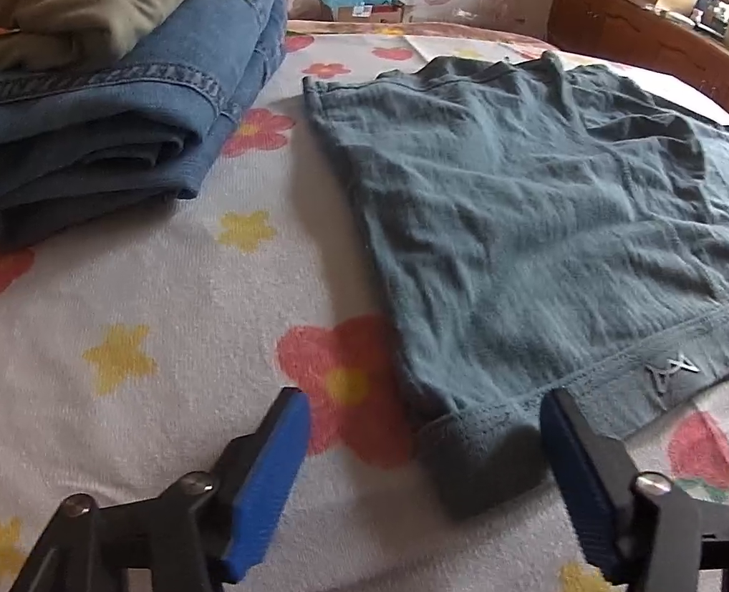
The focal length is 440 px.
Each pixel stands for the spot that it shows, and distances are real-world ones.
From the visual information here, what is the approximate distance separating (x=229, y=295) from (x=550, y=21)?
2.395 m

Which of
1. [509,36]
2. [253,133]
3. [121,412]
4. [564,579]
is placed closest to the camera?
[564,579]

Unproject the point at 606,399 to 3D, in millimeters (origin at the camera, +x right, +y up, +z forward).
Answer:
(78, -35, 126)

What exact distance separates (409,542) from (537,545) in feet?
0.118

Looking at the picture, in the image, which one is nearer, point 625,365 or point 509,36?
point 625,365

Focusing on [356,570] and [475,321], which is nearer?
[356,570]

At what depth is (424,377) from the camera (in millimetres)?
125

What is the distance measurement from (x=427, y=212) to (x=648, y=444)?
0.391ft

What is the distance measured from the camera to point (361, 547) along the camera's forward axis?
103 mm

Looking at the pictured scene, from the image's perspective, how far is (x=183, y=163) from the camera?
16.9cm

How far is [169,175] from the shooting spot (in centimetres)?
16.6

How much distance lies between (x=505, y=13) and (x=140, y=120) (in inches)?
87.65

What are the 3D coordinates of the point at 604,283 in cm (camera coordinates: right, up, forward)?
(9.8, 0.5, 16.3)

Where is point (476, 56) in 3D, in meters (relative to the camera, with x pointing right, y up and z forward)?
(0.095, 0.215, 0.345)

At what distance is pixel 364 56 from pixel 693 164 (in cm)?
26.4

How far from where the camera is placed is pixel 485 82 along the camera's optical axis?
27.6 centimetres

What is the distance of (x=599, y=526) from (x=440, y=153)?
0.179 metres

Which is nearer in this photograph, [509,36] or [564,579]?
[564,579]

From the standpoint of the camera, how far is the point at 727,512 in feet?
0.188

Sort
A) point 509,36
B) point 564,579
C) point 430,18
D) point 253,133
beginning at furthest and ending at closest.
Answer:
point 430,18 > point 509,36 > point 253,133 > point 564,579

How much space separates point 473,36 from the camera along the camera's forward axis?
1239 mm

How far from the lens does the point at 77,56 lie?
0.132 meters

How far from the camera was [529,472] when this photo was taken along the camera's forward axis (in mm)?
107
